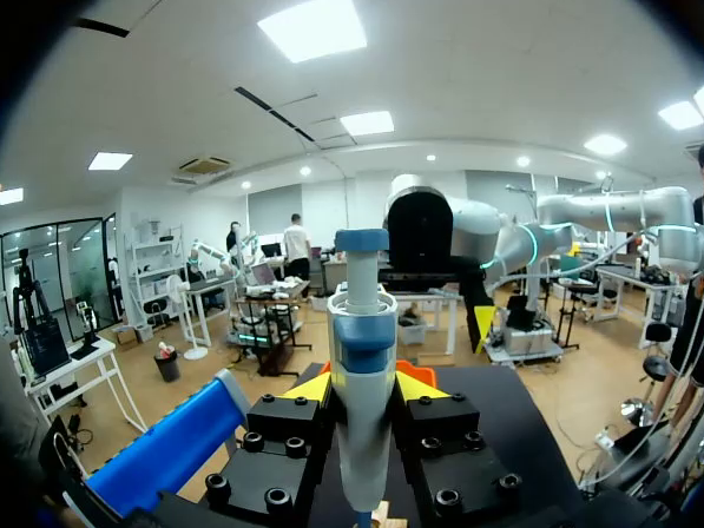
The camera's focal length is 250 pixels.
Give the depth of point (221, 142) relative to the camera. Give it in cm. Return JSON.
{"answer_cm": 267.9}
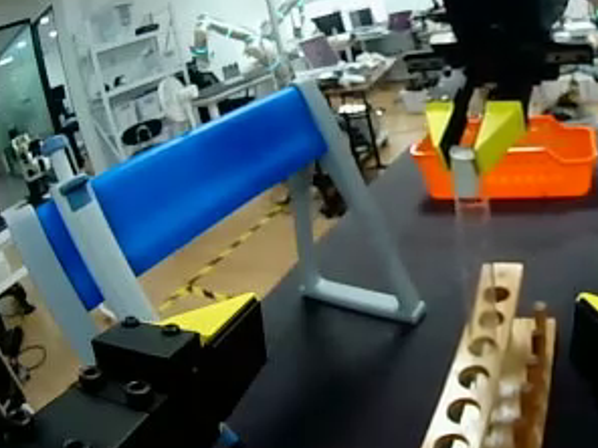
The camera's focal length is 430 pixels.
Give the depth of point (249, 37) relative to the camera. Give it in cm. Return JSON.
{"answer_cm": 274.5}
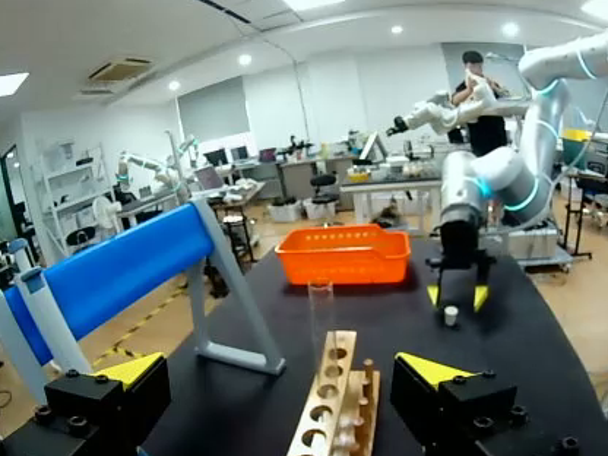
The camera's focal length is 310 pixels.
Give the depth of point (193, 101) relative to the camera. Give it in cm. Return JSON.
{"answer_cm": 570.9}
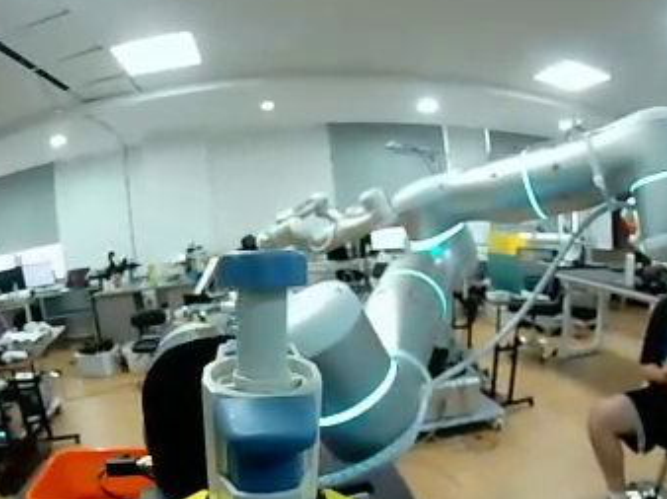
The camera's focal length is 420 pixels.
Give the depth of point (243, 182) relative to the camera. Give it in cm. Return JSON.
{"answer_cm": 520.4}
